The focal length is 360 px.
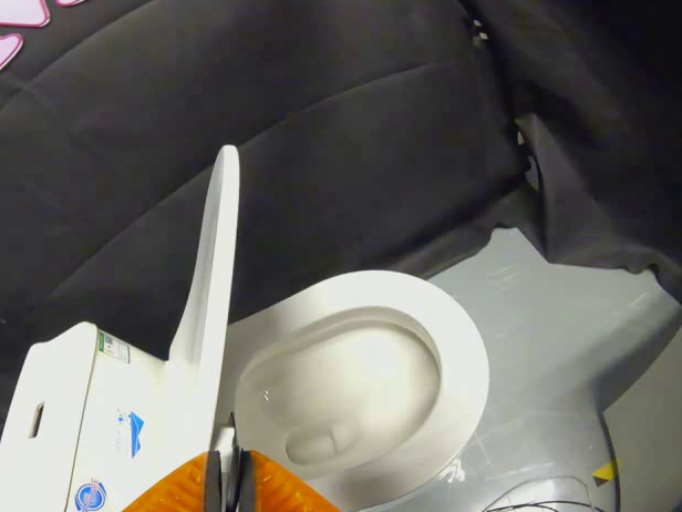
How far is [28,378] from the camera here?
0.40 metres

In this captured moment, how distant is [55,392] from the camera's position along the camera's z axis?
362 millimetres

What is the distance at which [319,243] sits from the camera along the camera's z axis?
0.82 meters

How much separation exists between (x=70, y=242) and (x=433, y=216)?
2.746 ft

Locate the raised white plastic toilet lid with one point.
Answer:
(213, 276)

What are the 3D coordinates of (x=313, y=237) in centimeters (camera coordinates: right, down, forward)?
(-5.9, -4.7, 81.0)

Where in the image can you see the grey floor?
[564, 344]

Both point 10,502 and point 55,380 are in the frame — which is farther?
point 55,380

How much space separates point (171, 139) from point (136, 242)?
0.25 metres

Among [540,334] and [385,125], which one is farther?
[540,334]

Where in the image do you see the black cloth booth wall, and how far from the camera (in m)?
[133,154], 0.551 m

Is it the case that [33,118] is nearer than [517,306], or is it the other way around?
[33,118]

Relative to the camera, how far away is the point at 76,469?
26.6cm

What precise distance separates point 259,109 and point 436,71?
39.7 centimetres

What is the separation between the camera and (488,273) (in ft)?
3.21

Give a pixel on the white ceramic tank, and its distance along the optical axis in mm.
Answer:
[72, 432], 301 mm

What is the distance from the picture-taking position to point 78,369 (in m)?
0.39

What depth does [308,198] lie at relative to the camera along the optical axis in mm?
749

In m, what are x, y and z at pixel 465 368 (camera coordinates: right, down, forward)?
(0.157, 0.142, 0.400)

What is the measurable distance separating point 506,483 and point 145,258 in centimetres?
93.9

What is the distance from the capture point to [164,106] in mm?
528
